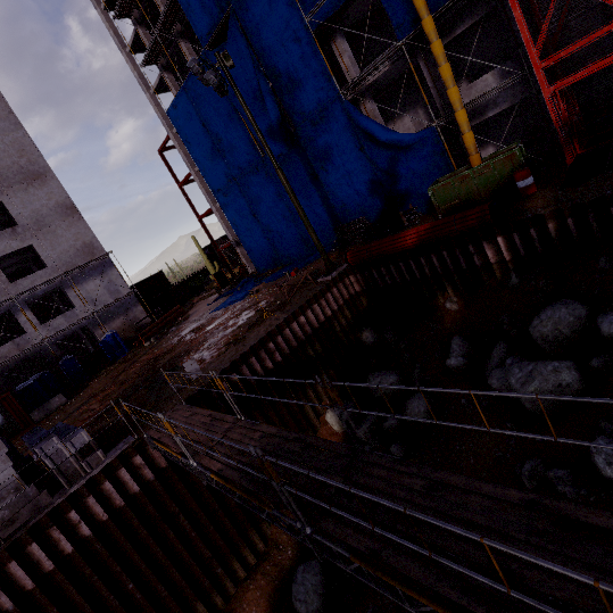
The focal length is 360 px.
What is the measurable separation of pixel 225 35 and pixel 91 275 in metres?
22.4

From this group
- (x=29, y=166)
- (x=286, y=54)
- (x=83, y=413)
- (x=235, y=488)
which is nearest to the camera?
(x=235, y=488)

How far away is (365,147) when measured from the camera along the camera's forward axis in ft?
66.5

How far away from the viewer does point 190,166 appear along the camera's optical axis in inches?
1367

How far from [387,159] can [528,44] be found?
25.4 feet

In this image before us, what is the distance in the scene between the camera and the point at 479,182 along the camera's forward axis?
49.8ft

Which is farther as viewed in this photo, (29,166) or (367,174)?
(29,166)

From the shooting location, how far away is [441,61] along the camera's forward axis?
15.2 m

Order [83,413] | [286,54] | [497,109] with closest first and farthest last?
[497,109] < [83,413] < [286,54]

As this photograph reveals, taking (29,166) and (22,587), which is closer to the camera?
(22,587)

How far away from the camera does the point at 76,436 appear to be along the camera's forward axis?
1075 cm

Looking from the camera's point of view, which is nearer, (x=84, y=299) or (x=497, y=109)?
(x=497, y=109)

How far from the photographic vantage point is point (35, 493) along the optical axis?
33.1 ft

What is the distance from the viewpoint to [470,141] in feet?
51.5

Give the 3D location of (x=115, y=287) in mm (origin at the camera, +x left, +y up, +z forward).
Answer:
(17731, 1822, 32941)

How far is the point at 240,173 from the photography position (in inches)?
1104

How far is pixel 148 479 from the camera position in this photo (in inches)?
447

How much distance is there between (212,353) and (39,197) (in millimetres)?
25766

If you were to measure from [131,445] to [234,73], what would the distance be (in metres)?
22.7

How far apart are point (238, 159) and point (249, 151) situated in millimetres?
1623

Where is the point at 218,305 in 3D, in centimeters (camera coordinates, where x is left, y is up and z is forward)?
(707, 13, 2897)

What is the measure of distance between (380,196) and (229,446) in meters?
17.5

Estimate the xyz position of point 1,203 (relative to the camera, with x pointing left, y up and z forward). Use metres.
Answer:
(26.20, 8.90, 29.80)
